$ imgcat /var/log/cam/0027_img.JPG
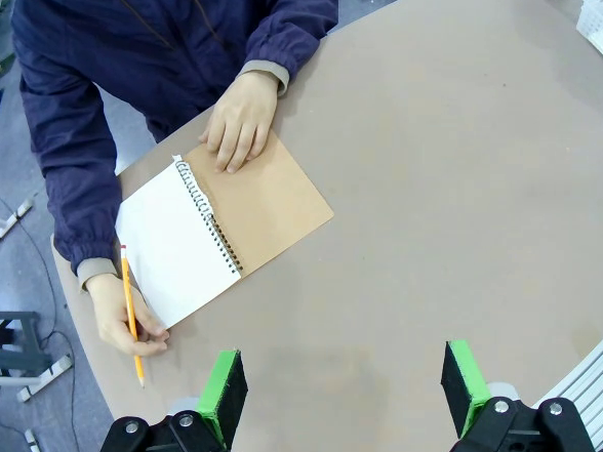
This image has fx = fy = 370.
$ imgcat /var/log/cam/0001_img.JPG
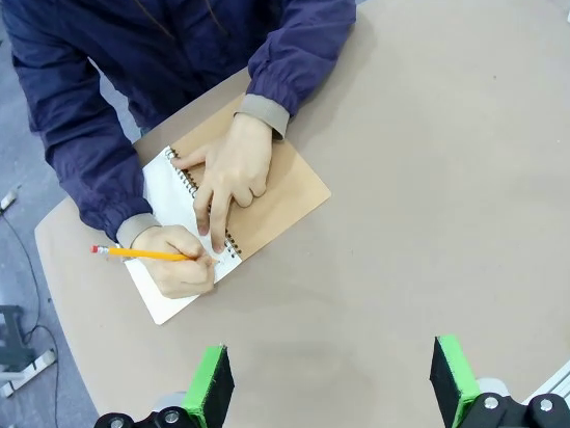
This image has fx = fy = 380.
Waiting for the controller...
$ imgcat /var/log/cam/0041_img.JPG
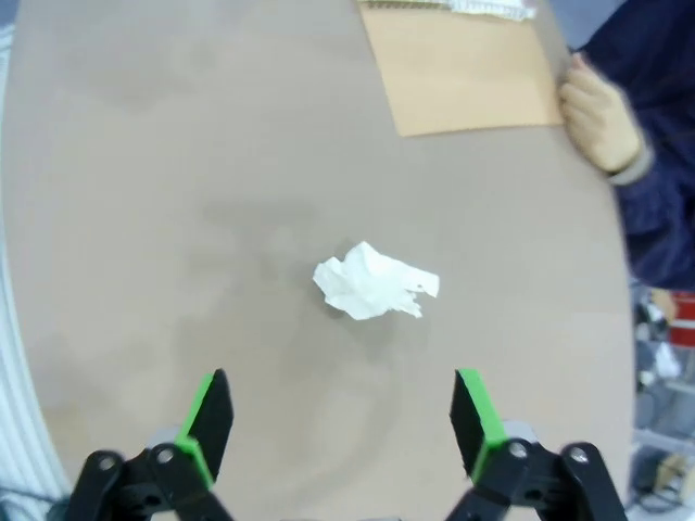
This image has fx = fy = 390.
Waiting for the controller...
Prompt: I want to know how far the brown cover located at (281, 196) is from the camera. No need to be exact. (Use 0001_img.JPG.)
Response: The depth is 47 cm.

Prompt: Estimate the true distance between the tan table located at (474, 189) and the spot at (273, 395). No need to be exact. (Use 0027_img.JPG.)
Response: Approximately 36 cm.

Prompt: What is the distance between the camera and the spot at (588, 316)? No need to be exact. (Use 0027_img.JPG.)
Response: 36 cm.

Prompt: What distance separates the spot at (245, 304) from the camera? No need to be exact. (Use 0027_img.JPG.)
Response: Roughly 45 cm from the viewpoint.

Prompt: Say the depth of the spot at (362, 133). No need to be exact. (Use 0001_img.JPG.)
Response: 48 cm.

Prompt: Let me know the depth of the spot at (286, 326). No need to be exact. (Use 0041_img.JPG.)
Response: That's 29 cm.

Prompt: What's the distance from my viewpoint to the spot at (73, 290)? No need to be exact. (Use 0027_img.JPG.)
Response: I'd say 51 cm.

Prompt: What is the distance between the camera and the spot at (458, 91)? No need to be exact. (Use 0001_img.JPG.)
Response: 47 cm from the camera.

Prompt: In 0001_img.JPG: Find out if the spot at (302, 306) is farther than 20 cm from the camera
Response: yes

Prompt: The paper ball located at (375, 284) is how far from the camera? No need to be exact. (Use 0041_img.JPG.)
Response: 26 cm.

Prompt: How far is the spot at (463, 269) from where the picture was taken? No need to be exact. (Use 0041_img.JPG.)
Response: Roughly 32 cm.

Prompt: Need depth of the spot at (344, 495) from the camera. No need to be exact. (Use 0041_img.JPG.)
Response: It's roughly 29 cm from the lens.

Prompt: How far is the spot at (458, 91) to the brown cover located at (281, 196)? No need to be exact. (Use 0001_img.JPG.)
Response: The distance is about 29 cm.

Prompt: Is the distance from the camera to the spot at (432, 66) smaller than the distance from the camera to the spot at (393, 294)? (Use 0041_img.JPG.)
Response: no

